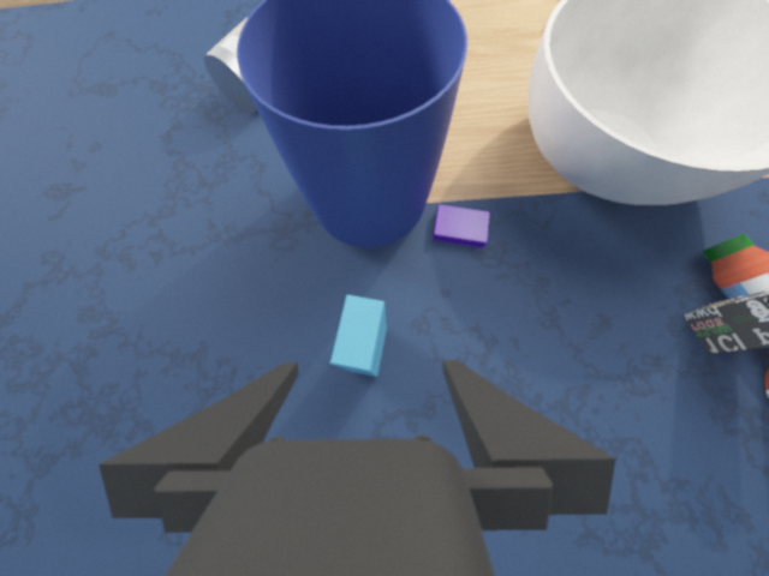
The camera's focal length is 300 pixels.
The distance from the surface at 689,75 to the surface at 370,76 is 0.345 m.
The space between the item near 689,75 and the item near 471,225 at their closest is 0.072 m.
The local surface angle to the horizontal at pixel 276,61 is 89 degrees.
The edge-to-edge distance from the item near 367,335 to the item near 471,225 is 0.105 m.
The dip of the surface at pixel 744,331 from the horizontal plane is 90 degrees.
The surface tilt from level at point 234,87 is 90 degrees.
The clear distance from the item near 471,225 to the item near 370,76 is 0.012 m.
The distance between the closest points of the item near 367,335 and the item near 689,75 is 0.209 m.
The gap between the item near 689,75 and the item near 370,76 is 0.091 m.
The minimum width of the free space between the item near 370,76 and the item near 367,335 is 0.074 m.
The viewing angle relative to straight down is 18 degrees.
